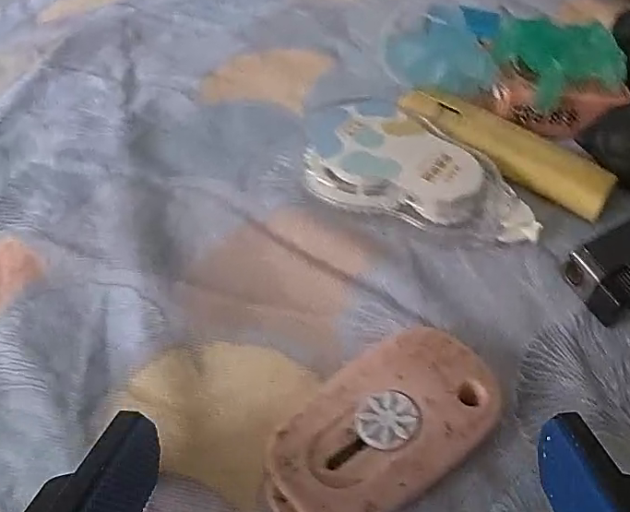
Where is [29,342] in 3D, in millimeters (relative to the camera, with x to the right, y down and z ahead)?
(-79, 23, 142)

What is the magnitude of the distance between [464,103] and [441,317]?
0.085 meters

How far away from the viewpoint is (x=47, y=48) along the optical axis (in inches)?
9.73

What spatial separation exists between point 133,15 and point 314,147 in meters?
0.159

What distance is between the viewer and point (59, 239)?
0.166 meters

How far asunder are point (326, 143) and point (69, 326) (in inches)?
3.64

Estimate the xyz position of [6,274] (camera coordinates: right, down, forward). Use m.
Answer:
(-0.096, 0.005, 0.158)

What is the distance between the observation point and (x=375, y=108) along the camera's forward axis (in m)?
0.184

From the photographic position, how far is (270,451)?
118mm

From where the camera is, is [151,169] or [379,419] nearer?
[379,419]

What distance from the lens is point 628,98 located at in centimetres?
18.4

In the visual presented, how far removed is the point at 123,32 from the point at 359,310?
0.633ft

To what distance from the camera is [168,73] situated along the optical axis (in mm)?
225

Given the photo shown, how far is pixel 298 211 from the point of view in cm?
17.2

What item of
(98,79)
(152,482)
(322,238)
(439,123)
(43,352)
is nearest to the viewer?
(152,482)

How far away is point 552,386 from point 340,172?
3.32 inches

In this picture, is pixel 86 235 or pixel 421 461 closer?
pixel 421 461

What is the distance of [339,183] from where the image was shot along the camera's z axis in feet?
0.540

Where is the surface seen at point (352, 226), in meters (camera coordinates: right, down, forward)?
(0.011, -0.009, 0.168)

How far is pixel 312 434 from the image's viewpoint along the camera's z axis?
0.389ft

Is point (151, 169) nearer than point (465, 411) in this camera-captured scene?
No

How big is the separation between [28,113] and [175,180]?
8.7 cm

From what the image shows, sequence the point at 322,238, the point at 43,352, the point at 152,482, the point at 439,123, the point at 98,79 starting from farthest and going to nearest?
the point at 98,79, the point at 439,123, the point at 322,238, the point at 43,352, the point at 152,482
